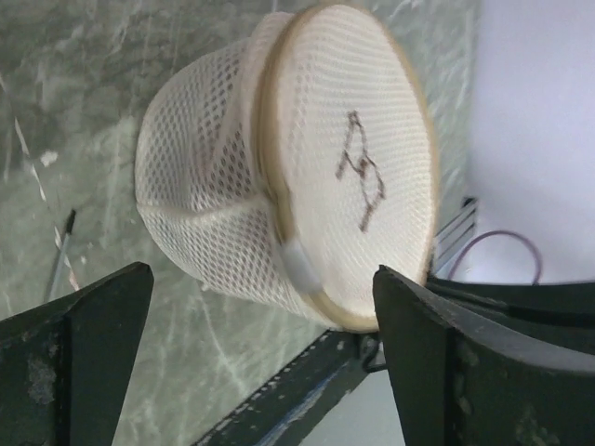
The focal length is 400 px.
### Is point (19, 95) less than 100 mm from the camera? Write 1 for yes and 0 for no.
0

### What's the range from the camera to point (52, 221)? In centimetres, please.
20.7 cm

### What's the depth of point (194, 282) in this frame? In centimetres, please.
29.0 cm

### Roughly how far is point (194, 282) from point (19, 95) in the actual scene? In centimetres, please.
16.0 cm

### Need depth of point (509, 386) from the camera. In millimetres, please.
64 mm

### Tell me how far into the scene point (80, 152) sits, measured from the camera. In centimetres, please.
21.1 cm

